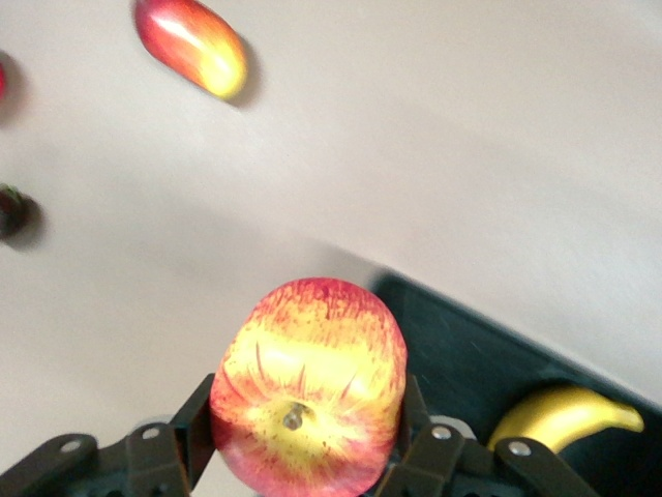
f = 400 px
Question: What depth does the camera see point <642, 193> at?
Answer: ~0.352 metres

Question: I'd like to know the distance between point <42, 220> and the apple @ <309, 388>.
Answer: ~0.452 metres

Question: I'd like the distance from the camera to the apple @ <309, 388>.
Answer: ~0.115 metres

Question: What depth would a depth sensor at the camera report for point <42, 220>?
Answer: ~0.434 metres

